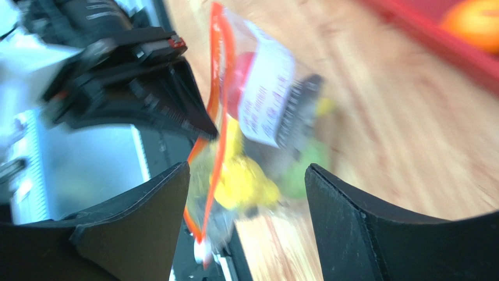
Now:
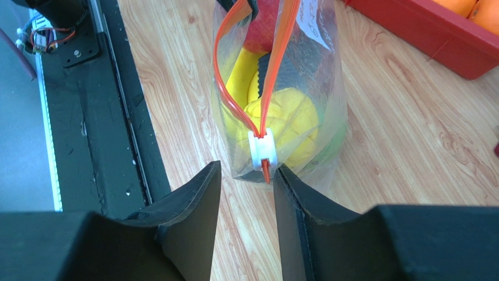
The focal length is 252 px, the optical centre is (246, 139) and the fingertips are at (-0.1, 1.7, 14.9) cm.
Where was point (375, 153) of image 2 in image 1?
[396, 179]
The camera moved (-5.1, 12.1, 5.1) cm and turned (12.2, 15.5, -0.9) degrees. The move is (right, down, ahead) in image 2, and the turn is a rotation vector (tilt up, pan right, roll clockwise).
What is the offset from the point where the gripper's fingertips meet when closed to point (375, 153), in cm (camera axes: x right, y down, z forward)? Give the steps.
Same point in image 1: (396, 179)
Lens distortion: small
Without the rotation = (396, 179) rotated by (-12.2, -15.5, 0.9) degrees = (319, 231)
Parallax in y = 231 - 153 = 78 px
Pixels from centre = 231 - 139 = 92 px
Depth = (focal length * move down - pixels from centre * move ahead) / parallax = (252 * 12.1 - 92 * 5.1) / 78 = (3049.2 - 469.2) / 78 = 2580 / 78 = 33.1 cm
Right of the camera ~ 17.1 cm
Down from the camera ~ 1.9 cm
From the fingertips = (right, down, depth) - fingertips = (17.1, 1.9, 33.1) - (-0.1, 1.7, 14.9) = (17.2, 0.2, 18.2) cm
Between the fingers? no
